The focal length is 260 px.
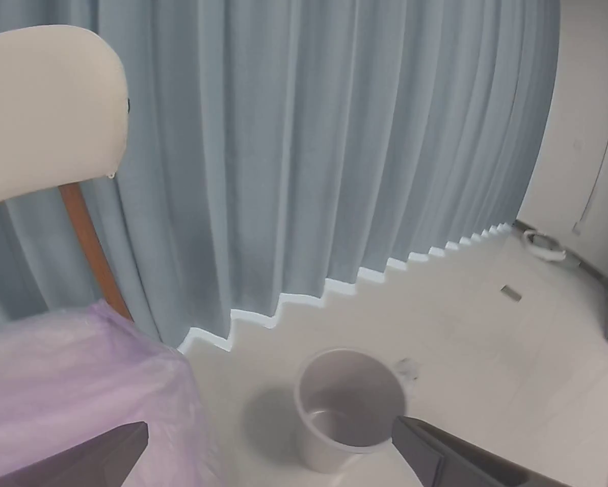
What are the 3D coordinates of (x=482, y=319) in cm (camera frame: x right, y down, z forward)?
(81.0, 30.5, 104.0)

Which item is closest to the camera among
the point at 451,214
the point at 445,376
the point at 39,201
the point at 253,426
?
the point at 39,201

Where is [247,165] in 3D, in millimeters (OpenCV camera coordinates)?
(-141, -205, 671)

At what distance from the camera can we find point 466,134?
1.163 m

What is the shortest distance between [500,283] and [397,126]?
1.079m

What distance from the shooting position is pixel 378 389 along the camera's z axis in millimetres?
521

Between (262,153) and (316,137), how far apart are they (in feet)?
0.613

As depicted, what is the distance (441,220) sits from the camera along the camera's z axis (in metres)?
1.369

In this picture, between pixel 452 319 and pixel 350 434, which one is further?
pixel 452 319

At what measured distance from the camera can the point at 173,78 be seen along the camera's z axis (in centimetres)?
47.2

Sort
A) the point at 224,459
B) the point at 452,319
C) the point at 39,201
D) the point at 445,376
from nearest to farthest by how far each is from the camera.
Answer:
1. the point at 39,201
2. the point at 224,459
3. the point at 445,376
4. the point at 452,319

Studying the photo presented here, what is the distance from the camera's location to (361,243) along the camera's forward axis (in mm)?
1010

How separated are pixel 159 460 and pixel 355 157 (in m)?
0.911

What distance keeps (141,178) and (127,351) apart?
38.7cm

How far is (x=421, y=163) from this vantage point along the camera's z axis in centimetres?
110.0

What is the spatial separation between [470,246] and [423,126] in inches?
44.62

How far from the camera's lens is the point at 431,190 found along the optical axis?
3.815ft

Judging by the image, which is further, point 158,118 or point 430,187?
point 430,187

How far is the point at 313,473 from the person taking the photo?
46.8 centimetres

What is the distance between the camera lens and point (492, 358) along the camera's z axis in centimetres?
84.9

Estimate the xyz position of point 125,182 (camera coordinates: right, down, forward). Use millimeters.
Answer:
(-344, -134, 447)

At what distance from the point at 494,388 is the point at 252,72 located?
118.5cm

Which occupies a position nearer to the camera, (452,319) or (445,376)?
(445,376)
